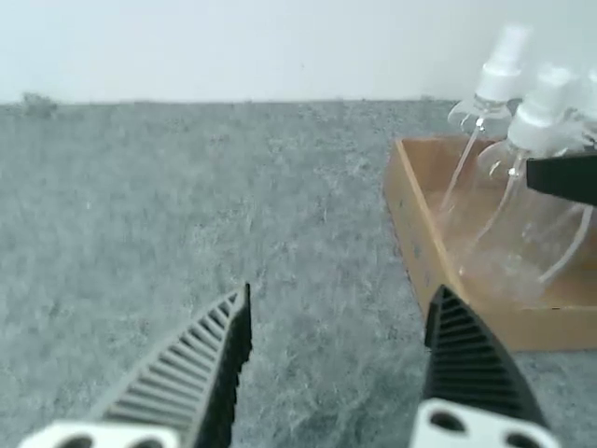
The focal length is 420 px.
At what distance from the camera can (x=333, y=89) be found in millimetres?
454

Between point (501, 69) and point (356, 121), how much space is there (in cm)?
17.7

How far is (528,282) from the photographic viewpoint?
28.6 centimetres

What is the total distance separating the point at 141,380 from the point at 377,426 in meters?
0.167

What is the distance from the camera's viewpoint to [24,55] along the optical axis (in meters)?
0.404

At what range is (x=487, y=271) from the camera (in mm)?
292

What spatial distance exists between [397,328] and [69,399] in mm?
189

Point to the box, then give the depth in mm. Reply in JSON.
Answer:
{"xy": [420, 233], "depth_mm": 268}

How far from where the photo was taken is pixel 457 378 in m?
0.098

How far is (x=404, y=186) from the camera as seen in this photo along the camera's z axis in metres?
0.297

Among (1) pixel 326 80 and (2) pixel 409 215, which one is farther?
(1) pixel 326 80

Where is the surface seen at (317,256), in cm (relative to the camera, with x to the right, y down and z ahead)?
(1.4, 2.0, 28.9)

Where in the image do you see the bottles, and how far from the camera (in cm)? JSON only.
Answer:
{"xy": [537, 122], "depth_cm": 21.0}

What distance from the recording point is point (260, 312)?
262mm

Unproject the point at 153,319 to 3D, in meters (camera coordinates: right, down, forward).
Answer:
(-0.088, 0.056, 0.257)

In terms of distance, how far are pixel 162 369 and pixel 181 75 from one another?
394 millimetres

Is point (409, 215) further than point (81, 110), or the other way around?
point (81, 110)

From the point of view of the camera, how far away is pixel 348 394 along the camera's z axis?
0.230 m

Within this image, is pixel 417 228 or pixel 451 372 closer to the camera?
pixel 451 372
